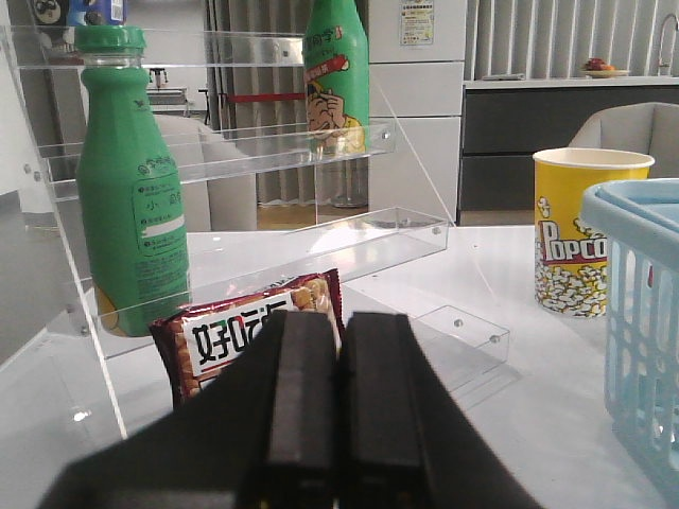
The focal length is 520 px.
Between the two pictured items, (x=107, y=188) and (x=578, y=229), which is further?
(x=578, y=229)

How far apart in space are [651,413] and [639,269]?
0.321 ft

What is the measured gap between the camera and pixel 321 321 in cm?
11.1

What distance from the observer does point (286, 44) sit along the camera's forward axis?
590 mm

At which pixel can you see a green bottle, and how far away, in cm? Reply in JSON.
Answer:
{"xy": [128, 190], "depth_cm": 33.5}

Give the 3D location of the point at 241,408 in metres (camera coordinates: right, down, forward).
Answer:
(-0.015, 0.026, 0.077)

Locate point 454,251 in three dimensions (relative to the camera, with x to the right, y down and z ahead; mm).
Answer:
(181, 33, 822)

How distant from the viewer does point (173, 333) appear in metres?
0.33

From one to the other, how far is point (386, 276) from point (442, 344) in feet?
0.66

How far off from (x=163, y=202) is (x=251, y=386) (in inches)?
11.38

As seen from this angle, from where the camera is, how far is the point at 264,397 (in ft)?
0.27

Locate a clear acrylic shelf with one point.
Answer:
(403, 228)

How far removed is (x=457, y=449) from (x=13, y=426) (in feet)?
1.58

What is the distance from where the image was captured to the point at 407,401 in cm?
8.3

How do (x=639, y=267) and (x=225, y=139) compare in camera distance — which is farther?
(x=225, y=139)

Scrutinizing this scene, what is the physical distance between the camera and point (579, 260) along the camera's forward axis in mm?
569

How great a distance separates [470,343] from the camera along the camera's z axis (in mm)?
547

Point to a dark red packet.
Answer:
(249, 335)

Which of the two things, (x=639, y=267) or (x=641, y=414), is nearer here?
(x=639, y=267)

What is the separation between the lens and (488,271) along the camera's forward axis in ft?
2.43
